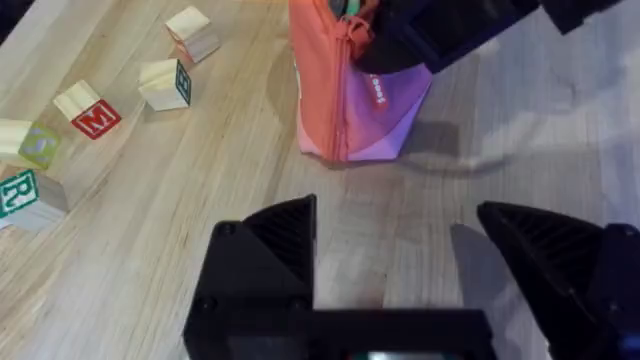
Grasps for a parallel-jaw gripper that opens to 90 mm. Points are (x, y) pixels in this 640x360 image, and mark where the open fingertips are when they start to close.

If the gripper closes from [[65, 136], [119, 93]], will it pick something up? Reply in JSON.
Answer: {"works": true}

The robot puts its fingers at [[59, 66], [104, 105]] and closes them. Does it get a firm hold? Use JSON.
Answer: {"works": false, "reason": "finger_hits_object"}

